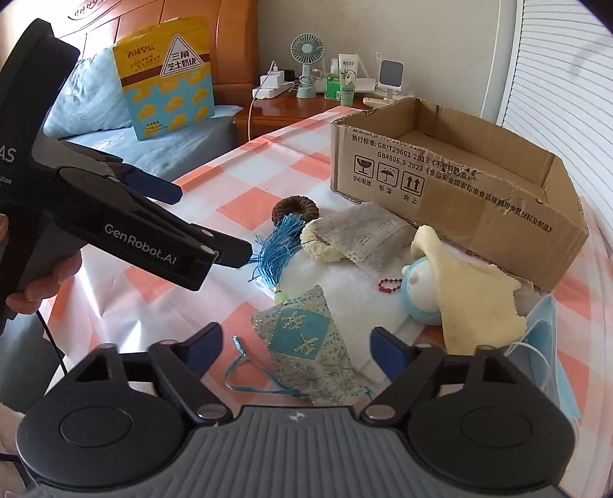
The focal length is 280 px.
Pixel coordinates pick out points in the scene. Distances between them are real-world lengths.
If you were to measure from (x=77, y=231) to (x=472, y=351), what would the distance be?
0.630ft

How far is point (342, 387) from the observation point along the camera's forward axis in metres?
0.128

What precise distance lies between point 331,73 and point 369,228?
2.314 ft

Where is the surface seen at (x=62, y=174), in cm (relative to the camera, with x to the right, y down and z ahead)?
(-9.6, -3.6, 8.4)

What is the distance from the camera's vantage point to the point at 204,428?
1.98 inches

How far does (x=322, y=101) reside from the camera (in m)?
0.731

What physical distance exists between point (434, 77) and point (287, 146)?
0.783 m

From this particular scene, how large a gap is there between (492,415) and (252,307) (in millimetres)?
168

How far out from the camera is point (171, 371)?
71mm

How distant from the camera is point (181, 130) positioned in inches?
26.15

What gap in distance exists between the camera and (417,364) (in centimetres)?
7.7

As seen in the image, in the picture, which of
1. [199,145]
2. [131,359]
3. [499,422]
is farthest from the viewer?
[199,145]

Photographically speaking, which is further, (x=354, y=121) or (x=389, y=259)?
(x=354, y=121)

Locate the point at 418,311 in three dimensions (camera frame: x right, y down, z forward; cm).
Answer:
(7.5, 2.9, 16.1)

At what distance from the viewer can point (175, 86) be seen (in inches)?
23.25

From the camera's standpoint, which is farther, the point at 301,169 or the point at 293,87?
the point at 293,87

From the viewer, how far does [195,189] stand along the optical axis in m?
0.310
